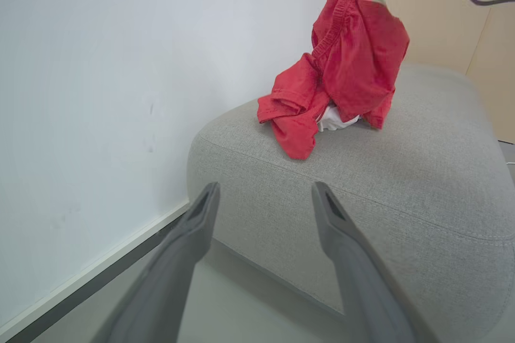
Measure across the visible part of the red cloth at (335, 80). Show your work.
Actual size ≈ 16.4 cm
Opposite edges: (302, 57), (385, 115)
Size in pixels = √((385 - 302)² + (115 - 57)²) = 101 px
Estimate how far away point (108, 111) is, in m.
0.41
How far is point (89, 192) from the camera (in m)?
0.43
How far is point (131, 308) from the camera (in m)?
0.06
